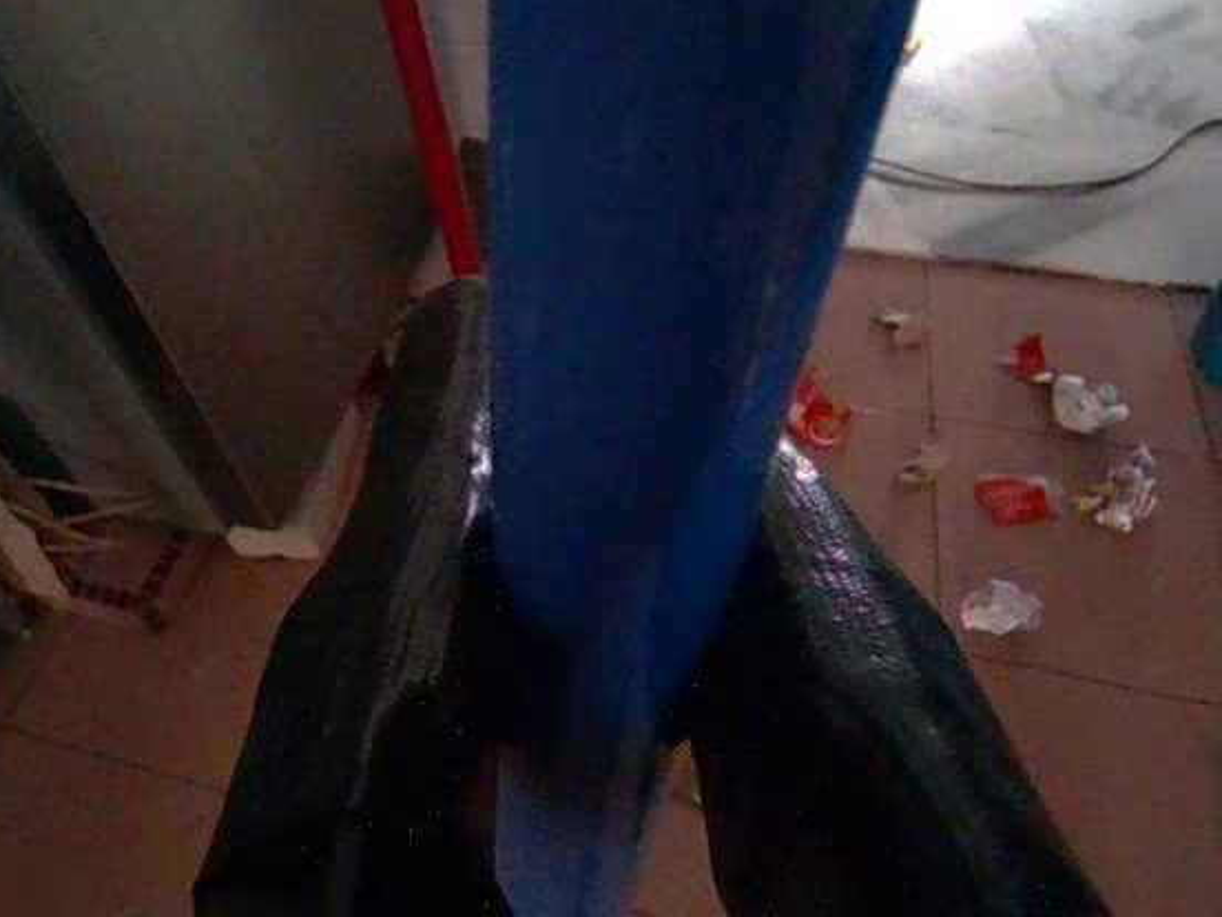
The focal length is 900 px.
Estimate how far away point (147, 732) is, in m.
0.870
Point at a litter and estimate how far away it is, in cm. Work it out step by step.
Location: (997, 608)
Endpoints: (961, 606), (1041, 606)
Size in pixels = 1041 − 961 = 80 px
Physical size ≈ 7.2 cm
Distance from the camera = focal length × physical size ÷ size in pixels = 900 × 7.2 ÷ 80 = 81.0 cm
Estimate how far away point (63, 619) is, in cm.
95.8
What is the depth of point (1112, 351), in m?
1.071
